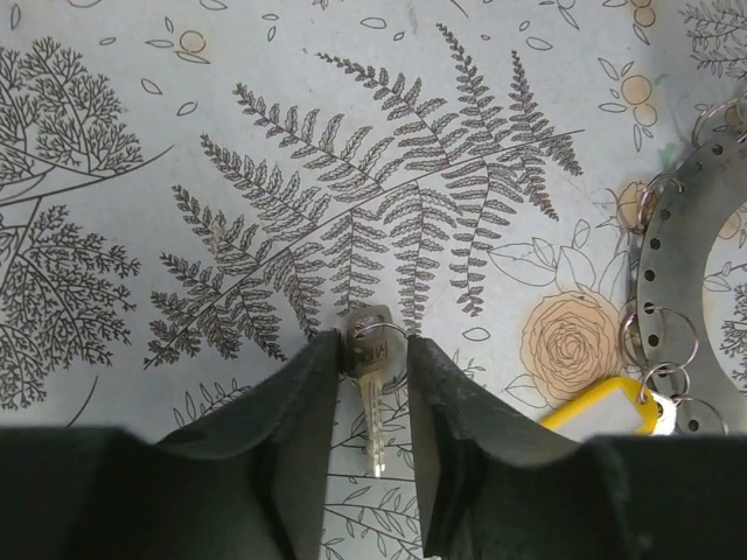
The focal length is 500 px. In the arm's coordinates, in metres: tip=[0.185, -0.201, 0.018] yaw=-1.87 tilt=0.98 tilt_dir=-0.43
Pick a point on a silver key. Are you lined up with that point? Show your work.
Silver key: pixel (367, 337)
Going straight down, the gripper lands at: (365, 347)
Error right in the picture: about 0.001 m
Error up in the picture: about 0.003 m
Picture right, in the arm's axes = (cos(yaw), sin(yaw)) = (cos(-1.87), sin(-1.87)) = (-0.295, -0.956)
Picture up, in the arm's axes = (-sin(yaw), cos(yaw)) = (0.956, -0.295)
Move = error right * picture right + error up * picture up = 0.001 * (-0.295, -0.956) + 0.003 * (0.956, -0.295) = (0.003, -0.002) m
New position = tip + move = (0.185, -0.201) + (0.003, -0.002) = (0.188, -0.203) m
Distance to move = sqrt(0.003^2 + (-0.002)^2) = 0.004 m
Lined up (within 0.02 m)? 0.004 < 0.02, so yes
